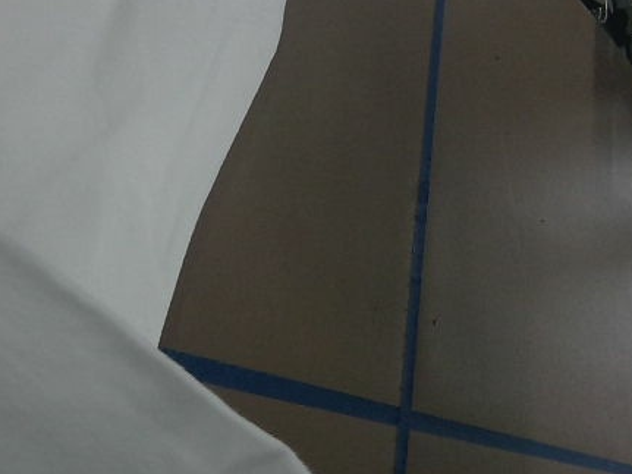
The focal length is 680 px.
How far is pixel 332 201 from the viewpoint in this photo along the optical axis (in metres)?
0.347

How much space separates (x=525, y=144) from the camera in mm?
522

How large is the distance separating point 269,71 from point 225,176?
0.207 feet

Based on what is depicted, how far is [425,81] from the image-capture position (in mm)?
429

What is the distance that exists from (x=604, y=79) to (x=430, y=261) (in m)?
0.368

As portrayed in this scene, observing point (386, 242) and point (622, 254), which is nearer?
point (386, 242)

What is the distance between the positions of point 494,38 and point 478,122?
78mm

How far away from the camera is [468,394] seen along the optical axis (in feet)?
1.374

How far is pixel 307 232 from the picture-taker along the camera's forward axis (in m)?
0.329

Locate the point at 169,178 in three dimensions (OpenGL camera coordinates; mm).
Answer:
(-59, 23, -268)

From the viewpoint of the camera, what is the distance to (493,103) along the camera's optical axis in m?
0.492

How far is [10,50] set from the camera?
8.88 inches

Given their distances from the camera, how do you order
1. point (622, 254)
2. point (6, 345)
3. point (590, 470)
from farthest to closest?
point (622, 254)
point (590, 470)
point (6, 345)

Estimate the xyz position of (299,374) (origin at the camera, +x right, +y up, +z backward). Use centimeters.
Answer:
(-0.8, -6.3, -31.3)

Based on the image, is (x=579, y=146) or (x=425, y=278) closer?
(x=425, y=278)

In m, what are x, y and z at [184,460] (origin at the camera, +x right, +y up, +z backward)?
(-0.041, -0.069, -0.208)

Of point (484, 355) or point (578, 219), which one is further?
point (578, 219)

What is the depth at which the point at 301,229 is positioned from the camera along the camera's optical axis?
32.7cm

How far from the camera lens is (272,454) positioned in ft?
0.666

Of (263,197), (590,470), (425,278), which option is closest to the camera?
(263,197)

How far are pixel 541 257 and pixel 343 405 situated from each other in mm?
246

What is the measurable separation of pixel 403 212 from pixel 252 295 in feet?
0.424

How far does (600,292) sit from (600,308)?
1.4 centimetres
